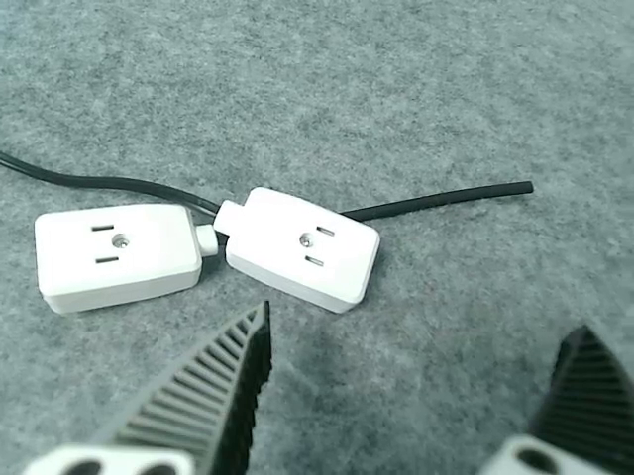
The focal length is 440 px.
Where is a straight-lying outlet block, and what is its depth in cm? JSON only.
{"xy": [114, 252], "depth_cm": 13.1}
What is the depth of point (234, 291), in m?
0.150
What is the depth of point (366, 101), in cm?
18.3
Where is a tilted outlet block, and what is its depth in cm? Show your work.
Position in the image: (302, 248)
Edge pixels: (218, 214), (369, 276)
Apparent span = √((369 − 218)² + (276 − 214)²) = 163 px
Physical span ≈ 5.2 cm
Distance from the camera = focal length × physical span / apparent span = 440 × 5.2 / 163 = 14.0 cm
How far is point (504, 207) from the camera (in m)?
0.169
